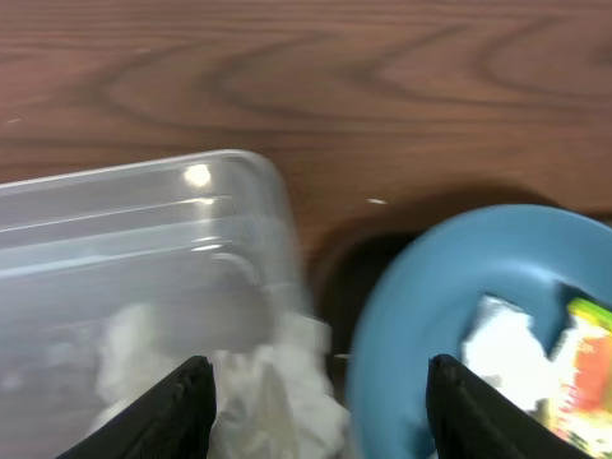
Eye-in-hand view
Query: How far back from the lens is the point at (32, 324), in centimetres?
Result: 24.7 cm
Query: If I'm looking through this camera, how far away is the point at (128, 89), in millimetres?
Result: 298 mm
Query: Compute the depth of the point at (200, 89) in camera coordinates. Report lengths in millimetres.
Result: 300 mm
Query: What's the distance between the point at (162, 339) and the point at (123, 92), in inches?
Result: 6.9 in
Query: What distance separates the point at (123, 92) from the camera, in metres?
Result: 0.297 m
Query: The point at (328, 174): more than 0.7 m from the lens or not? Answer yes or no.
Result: No
